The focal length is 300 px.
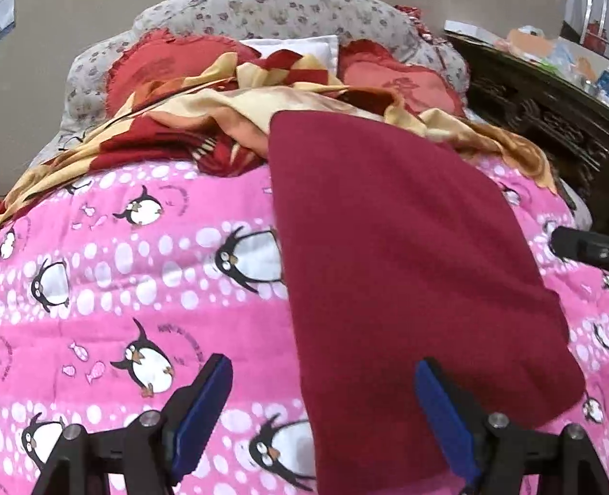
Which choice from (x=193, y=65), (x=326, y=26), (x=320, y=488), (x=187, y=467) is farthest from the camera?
(x=326, y=26)

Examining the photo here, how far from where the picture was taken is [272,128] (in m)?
0.22

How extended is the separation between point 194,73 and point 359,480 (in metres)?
0.68

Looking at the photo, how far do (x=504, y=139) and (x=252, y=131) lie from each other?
1.491 feet

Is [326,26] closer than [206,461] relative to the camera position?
No

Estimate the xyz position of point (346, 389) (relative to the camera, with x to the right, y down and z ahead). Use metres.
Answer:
(0.021, 0.071, 0.136)

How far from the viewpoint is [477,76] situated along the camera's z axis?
0.95 meters

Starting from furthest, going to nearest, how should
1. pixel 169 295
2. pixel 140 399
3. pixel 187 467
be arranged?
pixel 169 295 > pixel 140 399 > pixel 187 467

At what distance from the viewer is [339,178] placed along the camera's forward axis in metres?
0.19

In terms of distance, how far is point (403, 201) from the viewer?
0.19 m

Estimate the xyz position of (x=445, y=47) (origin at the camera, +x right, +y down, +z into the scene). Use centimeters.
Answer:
(50.0, -76.5, 82.0)

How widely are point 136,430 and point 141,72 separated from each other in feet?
2.42

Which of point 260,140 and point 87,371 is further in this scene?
point 260,140

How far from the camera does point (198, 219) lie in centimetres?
22.7

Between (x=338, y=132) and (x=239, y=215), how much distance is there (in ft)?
0.33

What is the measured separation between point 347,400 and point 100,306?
0.20 meters

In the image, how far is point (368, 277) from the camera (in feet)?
0.53

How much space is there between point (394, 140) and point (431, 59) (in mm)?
902

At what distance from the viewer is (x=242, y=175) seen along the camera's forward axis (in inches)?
10.60

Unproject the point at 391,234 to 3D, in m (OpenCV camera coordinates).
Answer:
(0.052, -0.008, 0.174)

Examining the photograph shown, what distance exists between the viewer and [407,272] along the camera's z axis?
0.546ft

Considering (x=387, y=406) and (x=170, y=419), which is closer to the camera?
(x=170, y=419)

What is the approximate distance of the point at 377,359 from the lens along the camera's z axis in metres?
0.14
